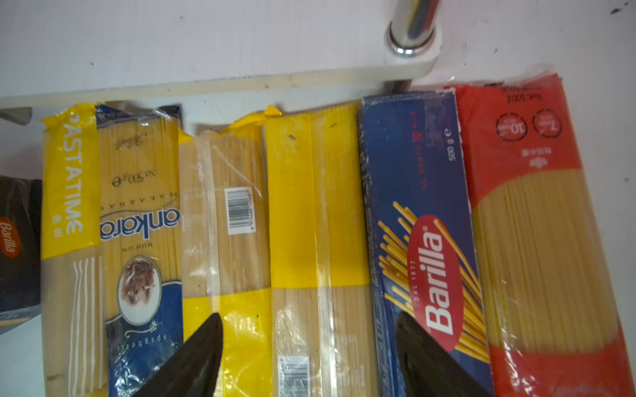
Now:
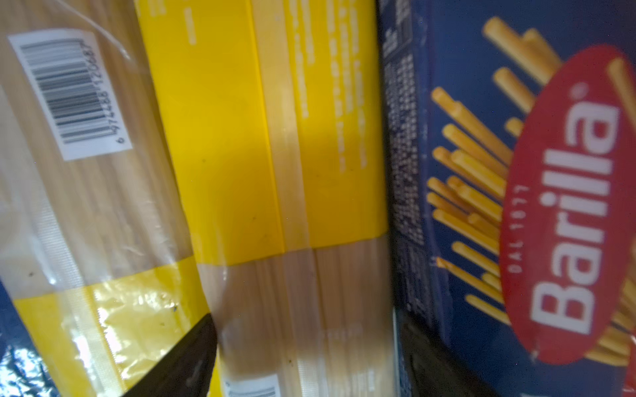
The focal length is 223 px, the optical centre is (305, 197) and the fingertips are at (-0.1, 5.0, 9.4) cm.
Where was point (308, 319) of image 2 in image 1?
[328, 325]
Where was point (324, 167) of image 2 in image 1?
[339, 248]
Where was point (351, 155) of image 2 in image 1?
[351, 243]
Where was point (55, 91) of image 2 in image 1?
[233, 207]
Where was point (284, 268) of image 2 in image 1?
[317, 294]
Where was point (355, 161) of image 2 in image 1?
[353, 246]
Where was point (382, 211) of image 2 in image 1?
[364, 271]
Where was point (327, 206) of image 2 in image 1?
[339, 265]
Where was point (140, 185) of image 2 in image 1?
[254, 248]
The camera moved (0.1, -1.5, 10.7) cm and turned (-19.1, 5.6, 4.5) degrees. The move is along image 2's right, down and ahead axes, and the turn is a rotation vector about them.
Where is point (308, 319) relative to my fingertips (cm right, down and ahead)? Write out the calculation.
Same point in image 1: (328, 325)
Lens distortion: small
Without the rotation = (328, 325) rotated by (19.1, -5.6, -4.5) degrees = (311, 238)
Shift in y = 238 - 319 = -81 px
Pixels from centre = 238 - 197 = 41 px
Depth = (focal length * move down - pixels from centre * move ahead) / shift = (223 * (-1.5) - 41 * 10.7) / (-81) = (-334.5 - 438.7) / (-81) = -773.2 / (-81) = 9.5 cm
Right of the camera: about 0.1 cm
Down from the camera: about 4.9 cm
From the fingertips = (right, down, depth) - fingertips = (0.1, 4.9, 9.5) - (-0.1, 5.0, 9.4) = (0.2, -0.1, 0.1) cm
If I closed now, would that point be between the fingertips? yes
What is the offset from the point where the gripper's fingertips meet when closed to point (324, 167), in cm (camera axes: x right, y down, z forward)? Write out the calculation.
Same point in image 1: (339, 248)
Lens distortion: small
Without the rotation = (339, 248) rotated by (19.1, -5.6, -4.5) degrees = (317, 171)
Shift in x = 317 - 324 = -7 px, too small to triangulate
Estimated depth: about 7.9 cm
Right of the camera = (x - centre x) * depth / focal length = (324 - 305) * 7.9 / 223 = 0.7 cm
Down from the camera = (y - centre y) * depth / focal length = (167 - 197) * 7.9 / 223 = -1.1 cm
From the fingertips = (right, down, depth) - fingertips = (0.7, -1.1, 7.9) - (-0.1, 5.0, 9.4) = (0.8, -6.1, -1.5) cm
If I closed now, would that point be between the fingertips? no
